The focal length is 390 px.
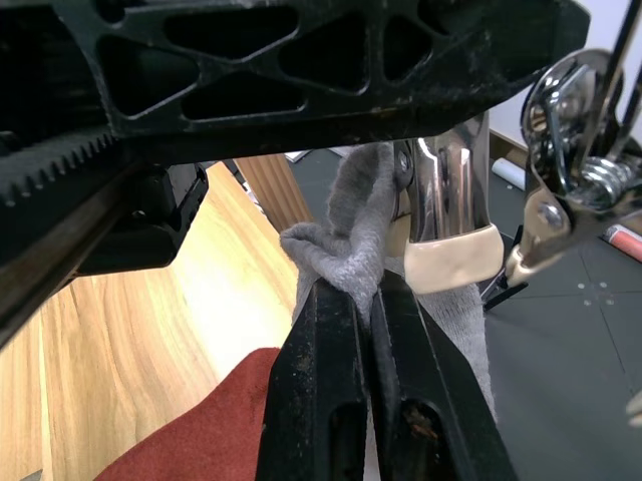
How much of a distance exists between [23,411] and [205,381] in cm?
17.0

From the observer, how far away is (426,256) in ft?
0.283

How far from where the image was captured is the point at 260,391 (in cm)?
27.6

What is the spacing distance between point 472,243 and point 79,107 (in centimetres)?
7.9

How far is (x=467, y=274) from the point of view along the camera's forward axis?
8.7 centimetres

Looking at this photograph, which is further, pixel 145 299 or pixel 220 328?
pixel 145 299

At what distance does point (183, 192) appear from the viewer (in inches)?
3.97

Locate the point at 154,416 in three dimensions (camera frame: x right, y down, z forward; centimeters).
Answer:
(-12.5, 13.6, 29.3)

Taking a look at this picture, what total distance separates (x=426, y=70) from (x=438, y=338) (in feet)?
0.140

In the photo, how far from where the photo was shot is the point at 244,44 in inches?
2.21

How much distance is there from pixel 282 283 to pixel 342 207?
0.255 metres

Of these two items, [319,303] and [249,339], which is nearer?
[319,303]

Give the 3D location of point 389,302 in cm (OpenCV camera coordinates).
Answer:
(1.3, 1.2, 7.1)

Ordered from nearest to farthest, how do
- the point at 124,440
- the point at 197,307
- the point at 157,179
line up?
the point at 157,179, the point at 124,440, the point at 197,307

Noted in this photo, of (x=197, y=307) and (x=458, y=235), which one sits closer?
(x=458, y=235)

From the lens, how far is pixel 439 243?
8.6 cm

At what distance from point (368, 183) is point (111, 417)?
0.313 m

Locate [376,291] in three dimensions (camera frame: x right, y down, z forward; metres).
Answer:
(0.011, 0.010, 0.076)

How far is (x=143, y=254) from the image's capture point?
9.1cm

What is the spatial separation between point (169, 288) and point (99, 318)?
0.242 ft

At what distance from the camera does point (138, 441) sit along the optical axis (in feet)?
0.931

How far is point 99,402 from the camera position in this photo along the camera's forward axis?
31.4 cm

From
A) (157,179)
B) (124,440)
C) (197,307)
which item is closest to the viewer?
(157,179)
